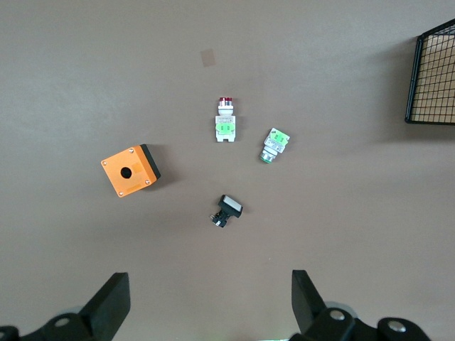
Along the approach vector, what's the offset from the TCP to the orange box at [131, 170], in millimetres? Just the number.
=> 347
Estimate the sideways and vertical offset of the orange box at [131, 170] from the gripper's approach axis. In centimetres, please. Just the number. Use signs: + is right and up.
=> -17.0, 3.7
